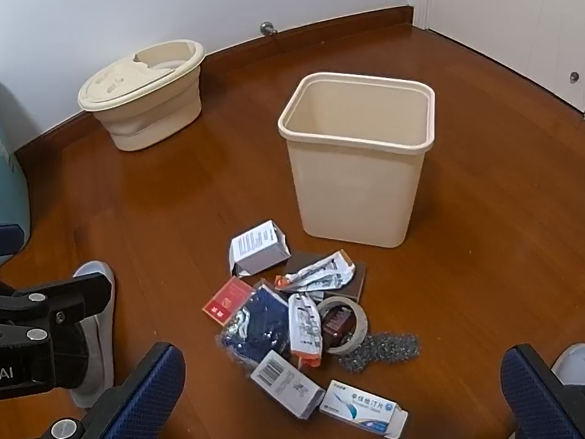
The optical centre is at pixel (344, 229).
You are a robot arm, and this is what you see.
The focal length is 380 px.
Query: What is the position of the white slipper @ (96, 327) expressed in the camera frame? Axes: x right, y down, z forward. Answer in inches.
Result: [-18.9, 6.7, 24.1]
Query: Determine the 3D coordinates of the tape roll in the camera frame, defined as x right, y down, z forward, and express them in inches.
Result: [-1.3, 4.8, 27.7]
